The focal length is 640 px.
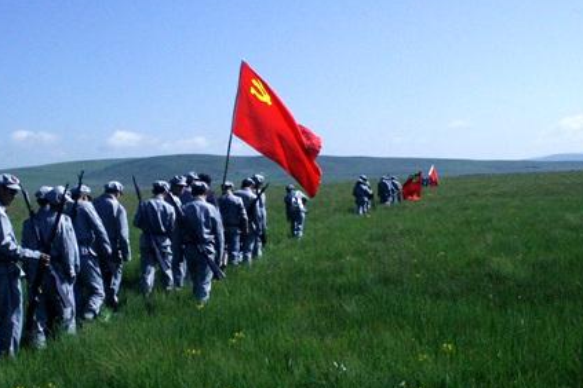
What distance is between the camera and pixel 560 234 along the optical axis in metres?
18.1

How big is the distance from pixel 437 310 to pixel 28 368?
496 centimetres

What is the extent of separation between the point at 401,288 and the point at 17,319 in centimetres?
583

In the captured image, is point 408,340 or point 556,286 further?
point 556,286

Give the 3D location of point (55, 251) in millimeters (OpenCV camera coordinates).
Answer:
(-3366, 823, 8823)

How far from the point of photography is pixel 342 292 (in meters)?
10.5

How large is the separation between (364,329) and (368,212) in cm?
2716

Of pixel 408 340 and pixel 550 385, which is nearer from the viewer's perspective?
pixel 550 385

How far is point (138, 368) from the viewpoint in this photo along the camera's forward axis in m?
5.86

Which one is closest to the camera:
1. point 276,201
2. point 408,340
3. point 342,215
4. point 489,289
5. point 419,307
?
point 408,340

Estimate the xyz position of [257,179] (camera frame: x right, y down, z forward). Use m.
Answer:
(-0.93, -0.37, 16.86)

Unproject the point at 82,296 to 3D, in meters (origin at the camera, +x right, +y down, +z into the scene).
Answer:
(-3.40, 1.67, 10.07)

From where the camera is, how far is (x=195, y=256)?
11268mm

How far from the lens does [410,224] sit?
943 inches

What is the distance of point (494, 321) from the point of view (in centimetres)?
778

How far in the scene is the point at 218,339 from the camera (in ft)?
24.1

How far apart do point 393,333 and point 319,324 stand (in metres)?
1.00

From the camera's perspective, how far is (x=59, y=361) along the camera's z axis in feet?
21.1

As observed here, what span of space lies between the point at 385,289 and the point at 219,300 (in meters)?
2.65

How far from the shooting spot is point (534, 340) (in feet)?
22.3

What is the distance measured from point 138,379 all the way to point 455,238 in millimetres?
14113

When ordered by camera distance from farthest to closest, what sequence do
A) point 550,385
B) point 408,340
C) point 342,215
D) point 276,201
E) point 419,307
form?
point 276,201, point 342,215, point 419,307, point 408,340, point 550,385

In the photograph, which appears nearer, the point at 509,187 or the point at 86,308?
the point at 86,308
